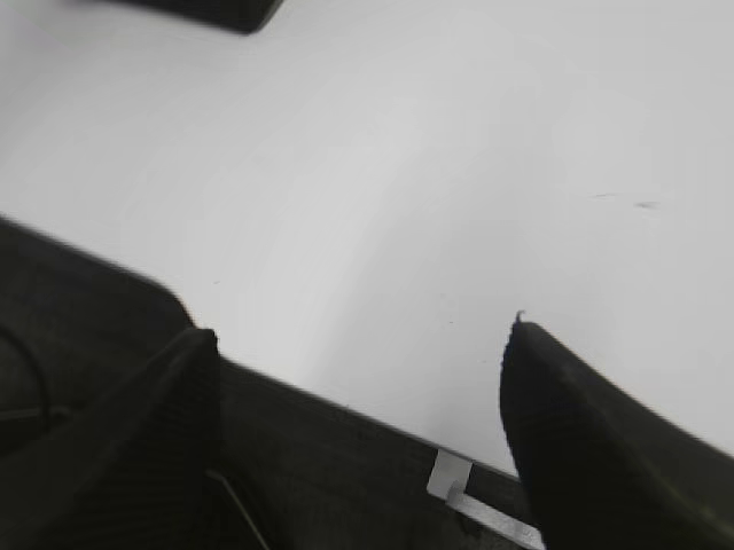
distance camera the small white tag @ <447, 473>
Around 915 millimeters
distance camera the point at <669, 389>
Around 304 millimeters
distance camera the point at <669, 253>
Around 330 millimeters
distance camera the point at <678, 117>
Around 361 millimeters
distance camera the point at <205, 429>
Around 109 millimeters
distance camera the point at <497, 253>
Around 326 millimeters
